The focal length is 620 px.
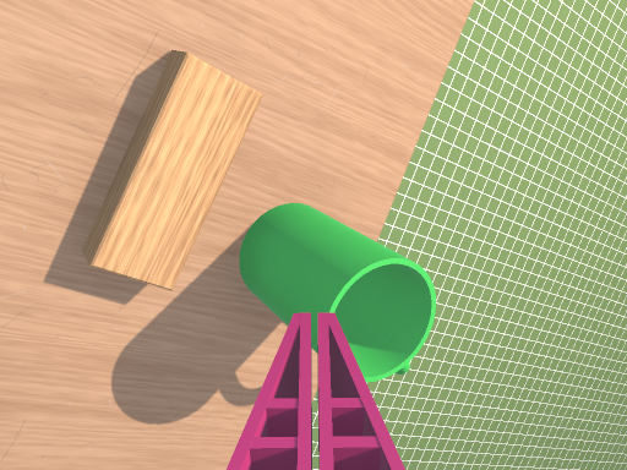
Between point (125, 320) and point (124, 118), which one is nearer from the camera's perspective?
point (124, 118)

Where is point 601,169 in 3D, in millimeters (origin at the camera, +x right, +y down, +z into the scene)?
(934, -212, 2003)

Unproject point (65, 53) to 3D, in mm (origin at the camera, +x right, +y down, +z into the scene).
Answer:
(-121, -89, 302)

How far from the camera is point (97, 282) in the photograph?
344mm

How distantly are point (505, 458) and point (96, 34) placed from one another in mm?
2264

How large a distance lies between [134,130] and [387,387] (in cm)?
160.8

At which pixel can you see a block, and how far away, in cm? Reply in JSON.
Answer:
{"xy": [170, 171], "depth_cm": 31.7}

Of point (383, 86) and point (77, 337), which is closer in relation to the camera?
point (77, 337)

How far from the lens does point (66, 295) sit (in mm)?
338

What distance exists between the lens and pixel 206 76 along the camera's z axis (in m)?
0.311

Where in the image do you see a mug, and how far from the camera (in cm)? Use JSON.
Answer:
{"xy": [321, 269], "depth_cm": 31.0}

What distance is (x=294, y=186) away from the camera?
387 mm

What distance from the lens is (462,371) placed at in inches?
77.39

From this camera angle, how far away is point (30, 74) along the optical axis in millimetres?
297

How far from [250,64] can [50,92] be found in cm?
10.7

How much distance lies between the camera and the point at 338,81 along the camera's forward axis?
0.380 m

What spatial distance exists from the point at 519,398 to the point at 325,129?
2014mm

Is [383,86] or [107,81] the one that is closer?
[107,81]

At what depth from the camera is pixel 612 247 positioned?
2.159 metres
